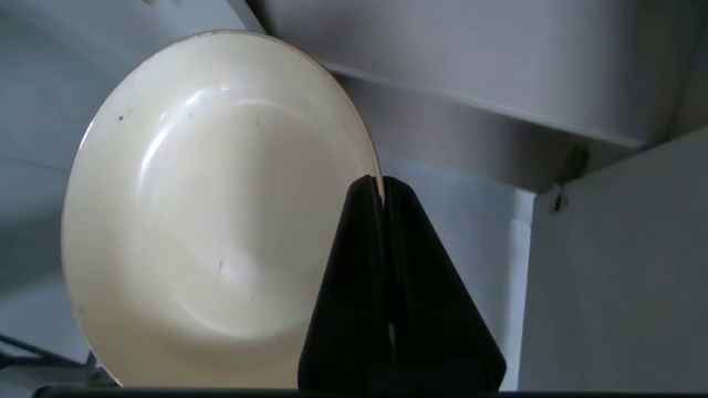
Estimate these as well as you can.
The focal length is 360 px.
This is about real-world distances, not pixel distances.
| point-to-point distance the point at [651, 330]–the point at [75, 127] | 83.1 cm. |
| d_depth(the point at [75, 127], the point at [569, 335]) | 21.2 cm. |
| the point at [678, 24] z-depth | 33.6 cm. |
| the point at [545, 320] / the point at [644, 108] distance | 29.7 cm. |
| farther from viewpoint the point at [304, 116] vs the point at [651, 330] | The point at [651, 330]. |
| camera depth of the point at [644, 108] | 33.4 cm. |
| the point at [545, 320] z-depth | 49.4 cm. |
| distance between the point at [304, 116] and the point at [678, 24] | 38.5 cm. |
